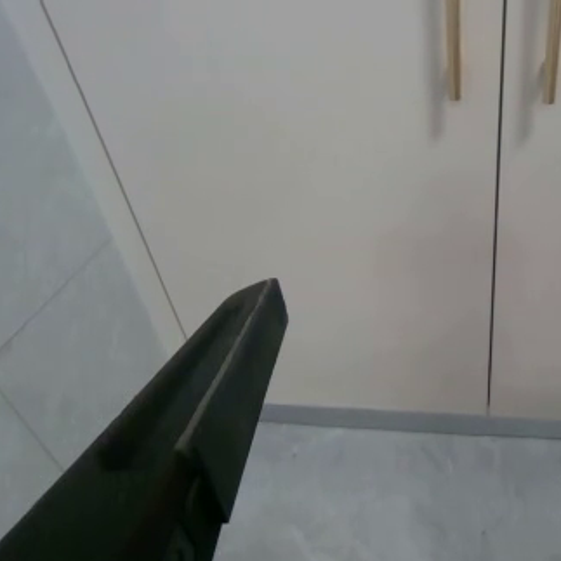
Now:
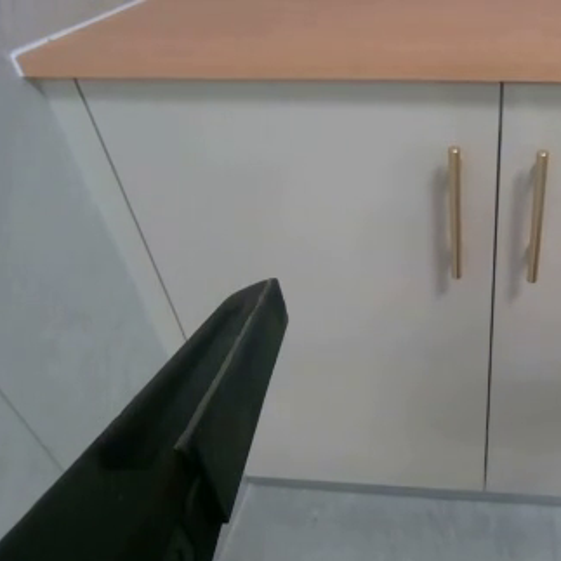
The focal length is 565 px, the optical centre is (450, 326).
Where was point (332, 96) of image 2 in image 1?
out of view
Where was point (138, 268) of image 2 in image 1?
[70, 109]
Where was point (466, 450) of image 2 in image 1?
[466, 360]
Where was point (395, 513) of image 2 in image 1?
[385, 447]
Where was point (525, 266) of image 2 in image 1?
[539, 91]
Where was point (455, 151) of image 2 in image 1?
out of view
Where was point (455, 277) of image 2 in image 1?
[454, 99]
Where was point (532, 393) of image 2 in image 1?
[545, 278]
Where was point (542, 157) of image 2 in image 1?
out of view
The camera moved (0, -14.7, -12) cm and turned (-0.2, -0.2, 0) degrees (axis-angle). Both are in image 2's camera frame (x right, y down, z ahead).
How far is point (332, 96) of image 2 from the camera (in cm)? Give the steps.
Same point in image 1: out of view, so can't triangulate
Estimated depth ≈ 51.0 cm
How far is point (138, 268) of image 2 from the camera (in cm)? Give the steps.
Same point in image 1: (70, 109)
Lens distortion: too large to triangulate
Estimated depth ≈ 66.4 cm
